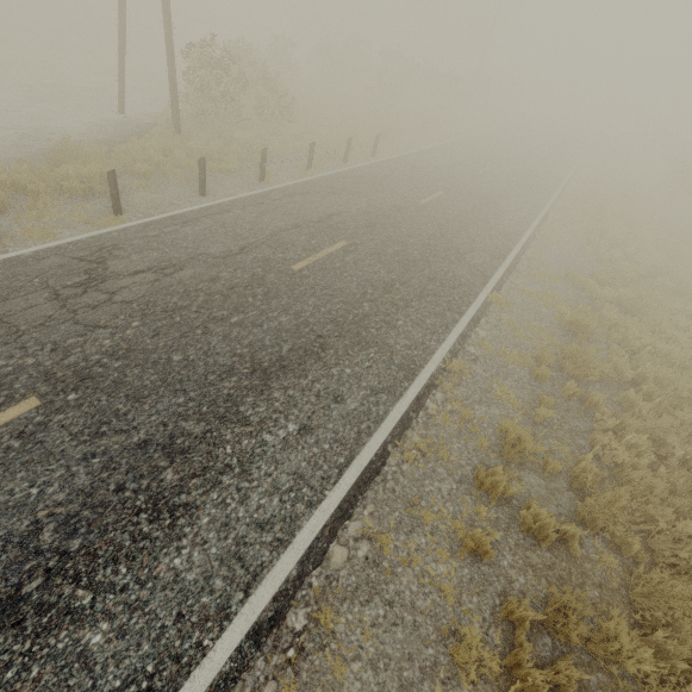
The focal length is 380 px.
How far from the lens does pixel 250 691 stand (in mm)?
3348

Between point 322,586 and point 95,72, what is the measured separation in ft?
91.0

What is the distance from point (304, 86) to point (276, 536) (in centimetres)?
3081

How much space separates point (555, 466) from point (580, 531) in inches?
43.0

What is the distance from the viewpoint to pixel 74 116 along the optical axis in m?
14.3

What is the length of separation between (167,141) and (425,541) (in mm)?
14132

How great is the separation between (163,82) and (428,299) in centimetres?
2279

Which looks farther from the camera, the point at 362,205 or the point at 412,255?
the point at 362,205

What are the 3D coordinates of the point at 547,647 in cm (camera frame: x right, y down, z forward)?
(219, 328, 422)

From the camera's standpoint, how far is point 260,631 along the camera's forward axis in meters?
3.62

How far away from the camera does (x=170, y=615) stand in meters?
3.47

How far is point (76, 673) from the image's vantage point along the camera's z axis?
3.03 metres

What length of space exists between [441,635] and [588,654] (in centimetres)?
172

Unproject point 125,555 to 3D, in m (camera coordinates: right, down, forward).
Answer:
(-2.19, 2.08, 3.69)

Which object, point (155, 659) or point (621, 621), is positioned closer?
point (155, 659)

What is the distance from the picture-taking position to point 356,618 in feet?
13.1

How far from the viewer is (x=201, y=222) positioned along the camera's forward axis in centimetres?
919

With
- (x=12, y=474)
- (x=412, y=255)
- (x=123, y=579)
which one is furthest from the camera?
(x=412, y=255)

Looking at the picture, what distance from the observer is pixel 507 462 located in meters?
6.04

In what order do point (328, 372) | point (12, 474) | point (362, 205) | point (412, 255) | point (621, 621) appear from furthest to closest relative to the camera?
point (362, 205) → point (412, 255) → point (328, 372) → point (621, 621) → point (12, 474)

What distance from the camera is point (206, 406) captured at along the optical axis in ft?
17.0

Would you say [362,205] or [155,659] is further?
[362,205]

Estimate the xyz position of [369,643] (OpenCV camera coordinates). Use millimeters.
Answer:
(233, 3004, 3845)
